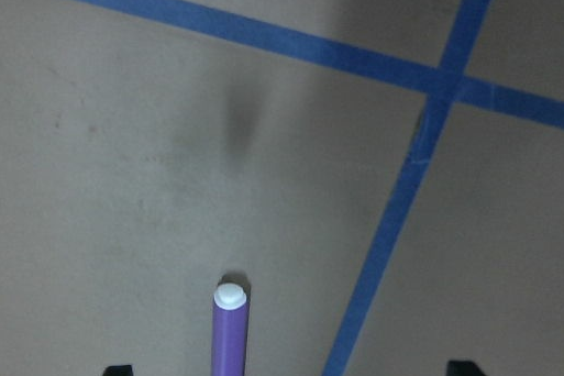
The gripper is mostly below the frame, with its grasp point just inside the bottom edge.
Query: Straight-line distance, gripper fingertips to the purple pen at (230, 307)? Reply in plain English.
Result: Roughly 6.9 centimeters.
